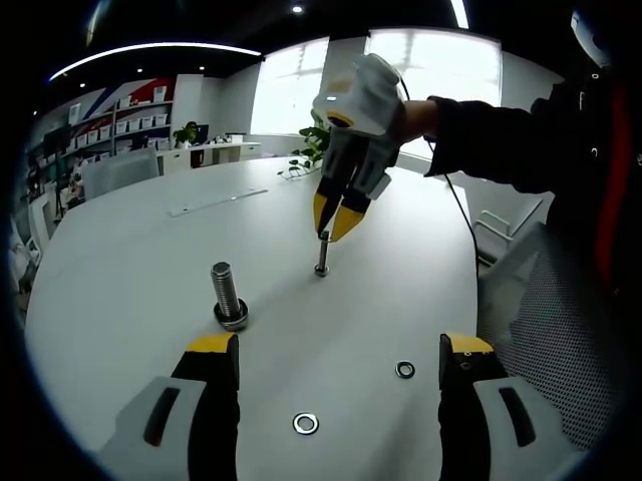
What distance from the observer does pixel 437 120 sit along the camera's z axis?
0.207m

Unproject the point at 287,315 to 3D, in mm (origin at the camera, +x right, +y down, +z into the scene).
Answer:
(-48, 72, 206)

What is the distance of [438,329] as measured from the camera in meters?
0.209

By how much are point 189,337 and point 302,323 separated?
0.116 meters

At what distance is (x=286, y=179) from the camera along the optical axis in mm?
745

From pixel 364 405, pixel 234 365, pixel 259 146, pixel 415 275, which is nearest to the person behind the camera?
pixel 234 365

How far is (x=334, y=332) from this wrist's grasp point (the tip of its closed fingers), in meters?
0.084

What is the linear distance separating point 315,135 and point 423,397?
85.0cm

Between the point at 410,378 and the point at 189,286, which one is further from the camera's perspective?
the point at 189,286

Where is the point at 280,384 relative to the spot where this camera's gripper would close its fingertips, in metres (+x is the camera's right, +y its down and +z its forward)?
(-0.046, 0.052, 0.022)

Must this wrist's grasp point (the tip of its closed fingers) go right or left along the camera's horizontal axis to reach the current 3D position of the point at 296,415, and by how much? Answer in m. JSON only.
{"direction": "left", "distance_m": 0.031}

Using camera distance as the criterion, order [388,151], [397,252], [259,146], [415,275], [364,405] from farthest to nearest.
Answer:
[259,146]
[397,252]
[415,275]
[388,151]
[364,405]

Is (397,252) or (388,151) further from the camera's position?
(397,252)

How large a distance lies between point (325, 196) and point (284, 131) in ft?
11.894

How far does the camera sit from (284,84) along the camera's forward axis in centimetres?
286.9

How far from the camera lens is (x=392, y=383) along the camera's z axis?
14.9 centimetres

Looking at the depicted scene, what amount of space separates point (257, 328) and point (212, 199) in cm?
42.6

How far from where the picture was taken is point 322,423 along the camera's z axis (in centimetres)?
11.3

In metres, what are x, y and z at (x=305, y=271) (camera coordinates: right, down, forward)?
(-0.038, 0.034, 0.277)

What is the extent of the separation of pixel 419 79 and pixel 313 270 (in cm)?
267.2

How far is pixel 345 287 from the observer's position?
25.9cm

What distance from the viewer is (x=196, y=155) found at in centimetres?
270.4

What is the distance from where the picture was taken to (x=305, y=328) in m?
0.195

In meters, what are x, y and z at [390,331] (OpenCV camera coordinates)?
(0.059, 0.090, 0.204)

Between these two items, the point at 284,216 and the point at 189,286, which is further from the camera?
the point at 284,216

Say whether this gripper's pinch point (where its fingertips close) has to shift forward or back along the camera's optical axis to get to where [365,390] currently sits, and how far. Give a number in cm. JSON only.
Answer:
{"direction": "forward", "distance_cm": 2.7}

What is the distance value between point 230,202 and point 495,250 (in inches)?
53.43
